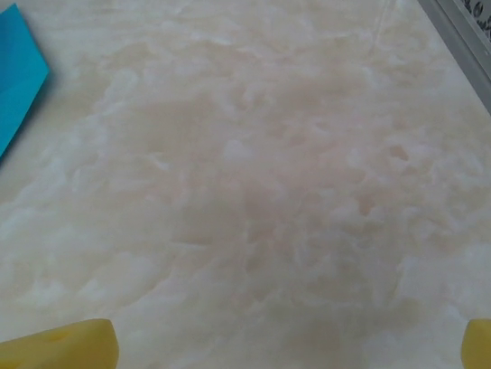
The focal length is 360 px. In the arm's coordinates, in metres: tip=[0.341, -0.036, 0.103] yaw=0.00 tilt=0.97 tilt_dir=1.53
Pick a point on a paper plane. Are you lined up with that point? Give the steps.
Paper plane: at (18, 72)
Where the gripper would land, going straight down: (278, 367)
Offset right in the image: about -0.183 m
Offset up in the image: about 0.185 m
Image right, in the arm's axes = (cos(yaw), sin(yaw)) = (cos(0.00), sin(0.00)) = (1.000, 0.000)
Image up, in the arm's axes = (-sin(yaw), cos(yaw)) = (0.000, 1.000)
Move = offset right * image right + offset up * image up = -0.183 * (1.000, 0.000) + 0.185 * (0.000, 1.000) = (-0.183, 0.185) m
New position = tip + move = (0.341, -0.036) + (-0.183, 0.185) = (0.158, 0.149) m
Distance to move = sqrt((-0.183)^2 + 0.185^2) = 0.260 m
Lined up (within 0.02 m)? 0.260 >= 0.02, so no
